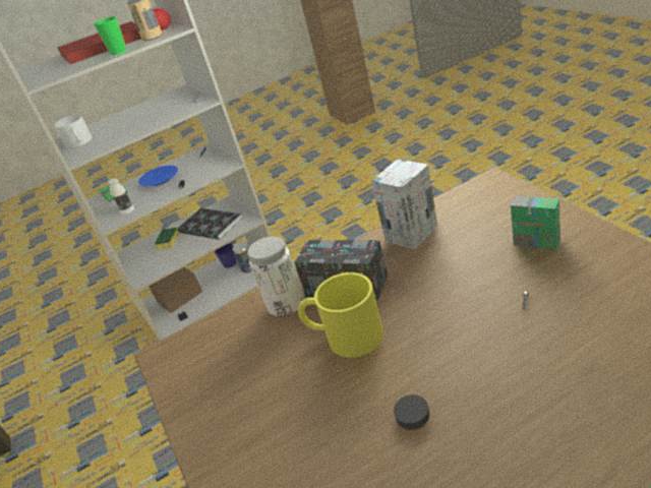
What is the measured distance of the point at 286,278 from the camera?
977mm

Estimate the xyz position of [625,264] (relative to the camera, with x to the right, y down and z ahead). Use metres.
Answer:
(0.457, 0.032, 0.921)

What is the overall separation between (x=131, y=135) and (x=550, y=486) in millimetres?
1774

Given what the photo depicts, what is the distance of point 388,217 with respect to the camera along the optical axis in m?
1.07

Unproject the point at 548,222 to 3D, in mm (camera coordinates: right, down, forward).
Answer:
(354, -35, 963)

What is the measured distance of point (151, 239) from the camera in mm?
2526

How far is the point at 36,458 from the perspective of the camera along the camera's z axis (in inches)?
81.74

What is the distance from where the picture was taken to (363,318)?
872 millimetres

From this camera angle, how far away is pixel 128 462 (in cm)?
196.4

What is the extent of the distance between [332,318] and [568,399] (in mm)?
326

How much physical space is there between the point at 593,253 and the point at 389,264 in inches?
13.08

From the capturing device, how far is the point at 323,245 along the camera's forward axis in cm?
102.3

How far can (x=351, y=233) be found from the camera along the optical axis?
269.4cm

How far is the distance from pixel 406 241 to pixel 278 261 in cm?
24.7

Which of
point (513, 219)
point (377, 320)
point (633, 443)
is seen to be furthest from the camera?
point (513, 219)

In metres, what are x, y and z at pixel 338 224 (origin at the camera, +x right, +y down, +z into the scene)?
(0.058, -0.089, 2.778)

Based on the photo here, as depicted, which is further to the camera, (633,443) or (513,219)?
(513,219)

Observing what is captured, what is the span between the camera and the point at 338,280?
3.036 ft

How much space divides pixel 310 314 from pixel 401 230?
218 millimetres

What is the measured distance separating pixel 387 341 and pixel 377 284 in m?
0.11

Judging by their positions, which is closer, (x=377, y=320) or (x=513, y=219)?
(x=377, y=320)

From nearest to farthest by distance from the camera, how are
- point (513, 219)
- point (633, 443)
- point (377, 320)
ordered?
1. point (633, 443)
2. point (377, 320)
3. point (513, 219)
